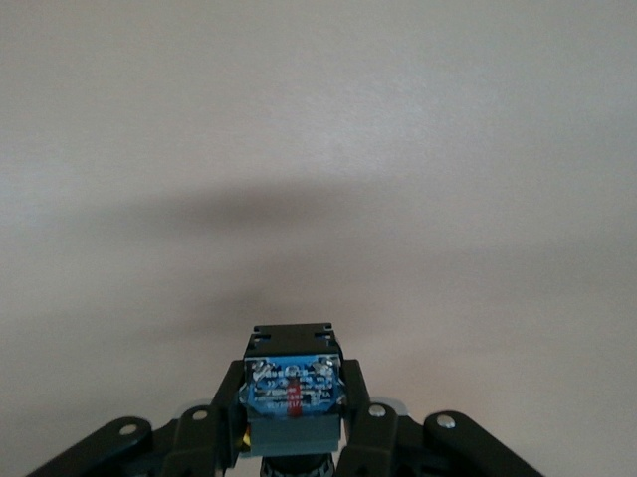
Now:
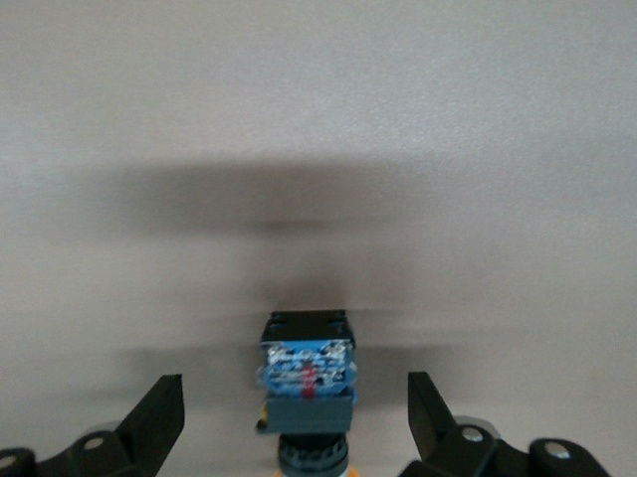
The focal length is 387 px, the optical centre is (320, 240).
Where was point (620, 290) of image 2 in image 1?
[596, 223]
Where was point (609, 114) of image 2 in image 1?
[578, 124]
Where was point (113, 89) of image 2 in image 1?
[301, 135]
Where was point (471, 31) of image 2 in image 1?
[498, 86]
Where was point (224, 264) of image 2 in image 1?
[366, 230]
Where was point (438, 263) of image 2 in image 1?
[490, 218]
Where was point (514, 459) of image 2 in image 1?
on the gripper
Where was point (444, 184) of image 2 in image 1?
[490, 171]
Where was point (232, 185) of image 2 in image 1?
[369, 183]
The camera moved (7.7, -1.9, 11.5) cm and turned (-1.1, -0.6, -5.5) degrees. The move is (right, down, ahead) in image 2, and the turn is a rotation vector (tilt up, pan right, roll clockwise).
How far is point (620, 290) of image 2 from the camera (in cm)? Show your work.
In image 1: (596, 223)
Lens distortion: small
Without the rotation = (596, 223) rotated by (1.1, 0.6, 5.5) degrees = (603, 242)
Shift in y = 242 − 290 = -48 px
Pixels from centre = 242 − 240 = 2 px
Depth = (focal length × move down − pixels from centre × move ahead) / shift = (387 × (-1.9) − 2 × 11.5) / (-48) = (-735.3 − 23) / (-48) = -758.3 / (-48) = 15.8 cm
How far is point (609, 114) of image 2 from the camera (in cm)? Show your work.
In image 1: (578, 124)
Lens distortion: small
Without the rotation = (578, 124) rotated by (1.1, 0.6, 5.5) degrees = (596, 141)
Shift in y = 141 − 114 = 27 px
Pixels from centre = 141 − 240 = -99 px
Depth = (focal length × move down − pixels from centre × move ahead) / shift = (387 × (-1.9) − (-99) × 11.5) / 27 = (-735.3 − (-1138.5)) / 27 = 403.2 / 27 = 14.9 cm
